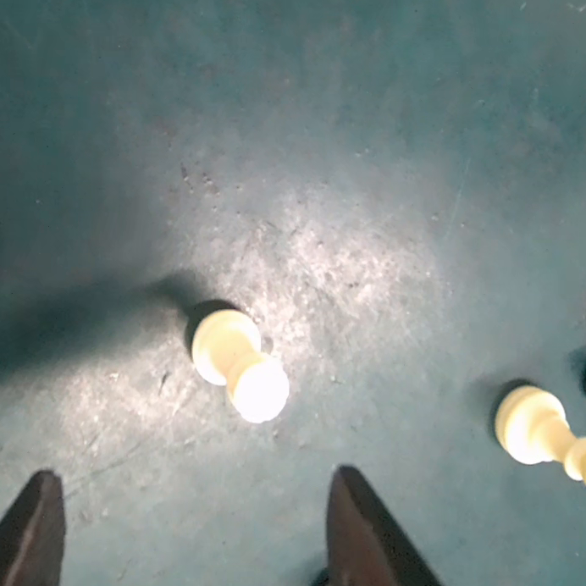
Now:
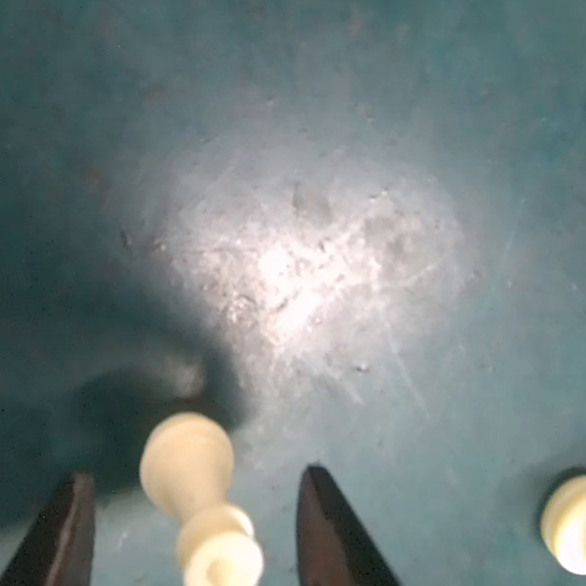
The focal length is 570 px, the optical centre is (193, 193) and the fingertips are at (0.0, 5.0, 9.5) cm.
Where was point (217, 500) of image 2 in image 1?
[251, 351]
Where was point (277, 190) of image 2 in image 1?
[290, 144]
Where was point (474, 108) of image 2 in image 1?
[430, 90]
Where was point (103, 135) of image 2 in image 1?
[172, 98]
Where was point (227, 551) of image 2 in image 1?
[261, 377]
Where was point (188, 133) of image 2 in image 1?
[229, 99]
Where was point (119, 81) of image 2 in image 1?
[184, 61]
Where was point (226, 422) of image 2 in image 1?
[254, 318]
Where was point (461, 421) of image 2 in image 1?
[429, 334]
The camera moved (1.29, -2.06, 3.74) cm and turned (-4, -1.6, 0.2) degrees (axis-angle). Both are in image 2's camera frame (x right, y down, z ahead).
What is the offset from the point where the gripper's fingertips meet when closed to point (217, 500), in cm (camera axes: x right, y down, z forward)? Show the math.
Same point in image 1: (251, 351)
Lens distortion: small
Corrected for the turn = (251, 351) rotated by (4, 1.6, -0.2) degrees = (267, 309)
Parallax in y = 309 - 500 = -191 px
Pixels from centre = 309 - 193 = 116 px
Depth = (focal length × move down - pixels from centre × move ahead) / parallax = (570 × (-2.06) - 116 × 3.74) / (-191) = (-1174.2 - 433.84) / (-191) = -1608.04 / (-191) = 8.4 cm
Right of the camera ≈ 0.4 cm
Down from the camera ≈ 4.2 cm
From the fingertips = (right, down, depth) - fingertips = (0.4, 4.2, 8.4) - (0.0, 5.0, 9.5) = (0.4, -0.8, -1.1) cm
Between the fingers? maybe
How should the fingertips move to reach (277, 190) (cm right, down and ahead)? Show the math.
Same point in image 1: (290, 144)
Lens distortion: small
Corrected for the turn = (290, 144) rotated by (4, 1.6, -0.2) degrees = (307, 103)
Parallax in y = 103 - 190 = -87 px
Pixels from centre = 103 - 193 = -90 px
Depth = (focal length × move down - pixels from centre × move ahead) / parallax = (570 × (-2.06) - (-90) × 3.74) / (-87) = (-1174.2 - (-336.6)) / (-87) = -837.6 / (-87) = 9.6 cm
Right of the camera = (x - centre x) × depth / focal length = (277 - 193) × 9.6 / 570 = 1.4 cm
Down from the camera = (y - centre y) × depth / focal length = (190 - 193) × 9.6 / 570 = -0.1 cm
From the fingertips = (right, down, depth) - fingertips = (1.4, -0.1, 9.6) - (0.0, 5.0, 9.5) = (1.4, -5.1, 0.1) cm
Between the fingers? no
